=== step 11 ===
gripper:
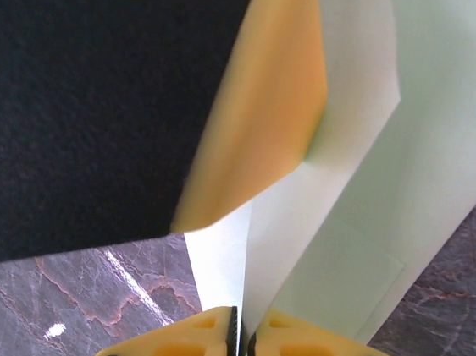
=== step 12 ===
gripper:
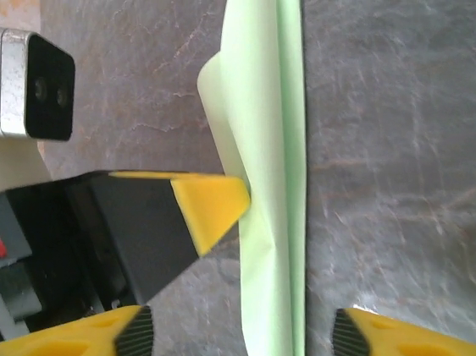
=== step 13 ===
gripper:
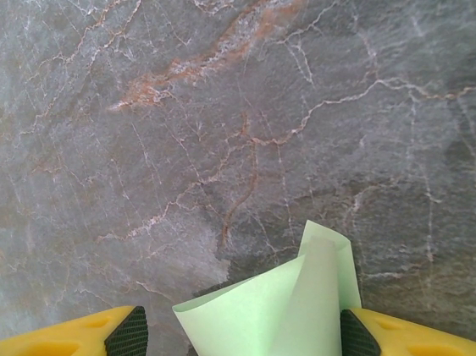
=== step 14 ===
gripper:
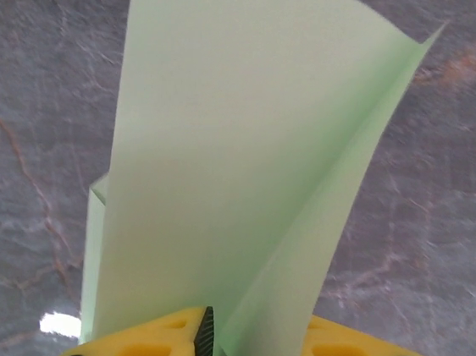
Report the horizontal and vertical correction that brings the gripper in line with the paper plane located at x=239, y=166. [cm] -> Left: 0.1 cm, up: 3.4 cm.
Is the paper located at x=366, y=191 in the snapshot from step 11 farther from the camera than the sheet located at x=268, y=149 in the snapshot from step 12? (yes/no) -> No.
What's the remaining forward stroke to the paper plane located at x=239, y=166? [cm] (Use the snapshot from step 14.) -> 3.3 cm.
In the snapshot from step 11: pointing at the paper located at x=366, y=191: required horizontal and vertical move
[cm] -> Right: 3.2 cm, up: 3.6 cm.
